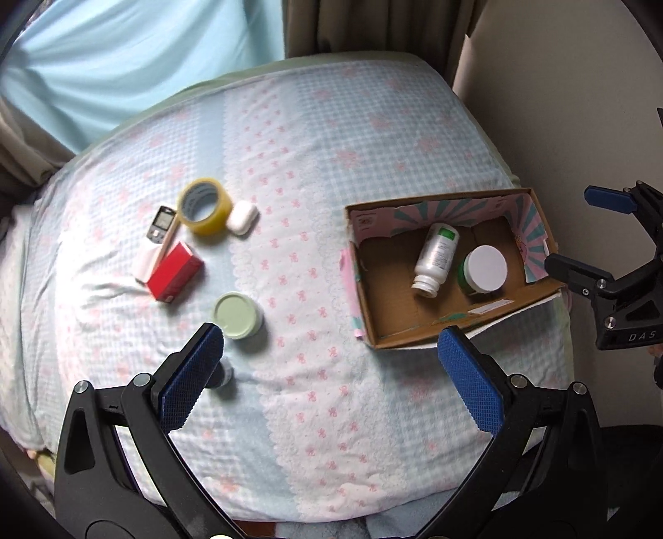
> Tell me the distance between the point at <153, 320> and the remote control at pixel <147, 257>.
11.5 centimetres
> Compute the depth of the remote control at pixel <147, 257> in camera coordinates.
38.4 centimetres
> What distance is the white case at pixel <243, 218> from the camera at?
40.2 centimetres
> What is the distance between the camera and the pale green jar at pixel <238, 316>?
33.5 centimetres
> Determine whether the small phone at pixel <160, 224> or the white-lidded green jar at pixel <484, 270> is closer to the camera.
The white-lidded green jar
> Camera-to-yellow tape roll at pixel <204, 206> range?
43.1 centimetres
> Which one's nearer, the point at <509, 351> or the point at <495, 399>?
The point at <495, 399>
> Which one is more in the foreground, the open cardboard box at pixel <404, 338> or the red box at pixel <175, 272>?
The open cardboard box
